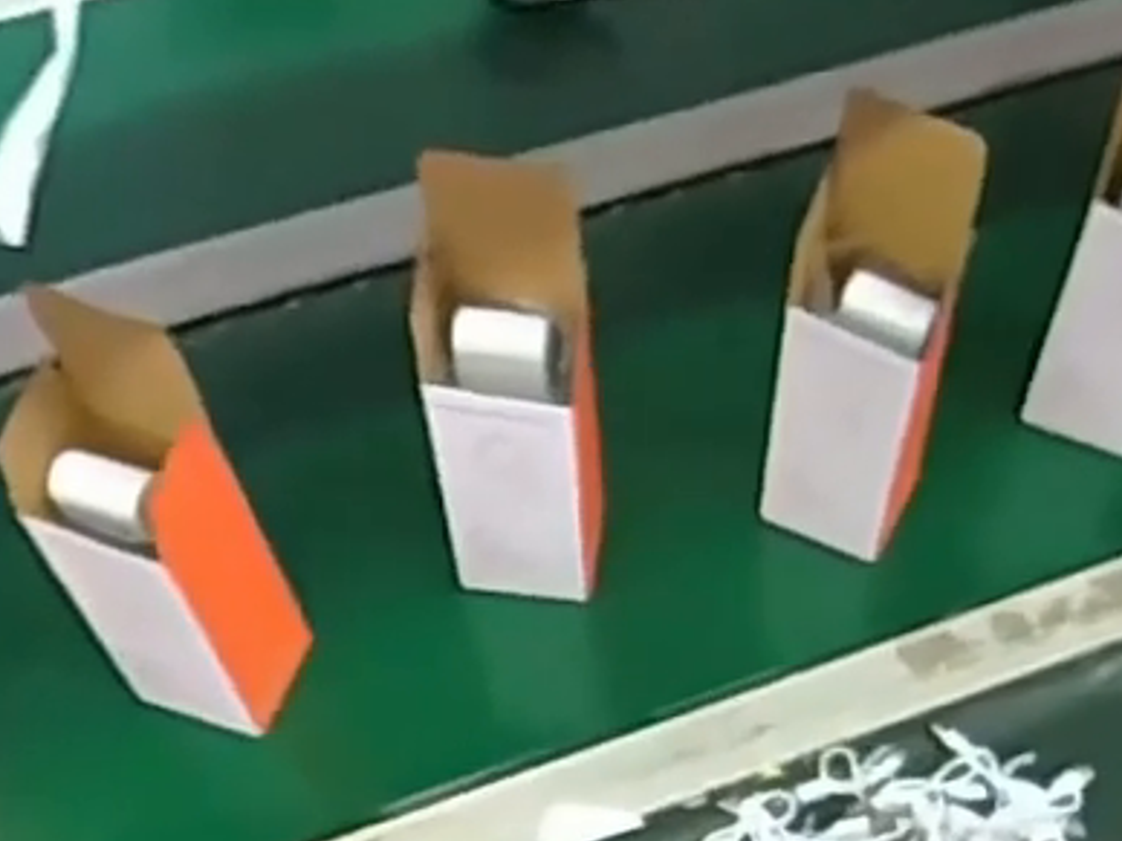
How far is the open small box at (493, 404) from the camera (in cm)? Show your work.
Endpoints: (484, 156), (524, 596)
True size ≈ 19.2 cm
Size in pixels = sqrt((524 - 484)^2 + (596 - 156)^2) = 442 px
Focal length ≈ 1720 px
Distance from the camera = focal length * true size / size in pixels = 1720 * 19.2 / 442 = 74.7 cm
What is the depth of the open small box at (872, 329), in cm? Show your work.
Endpoints: (918, 110), (820, 548)
True size ≈ 20.4 cm
Size in pixels = sqrt((918 - 820)^2 + (548 - 110)^2) = 449 px
Distance from the camera = focal length * true size / size in pixels = 1720 * 20.4 / 449 = 78.1 cm
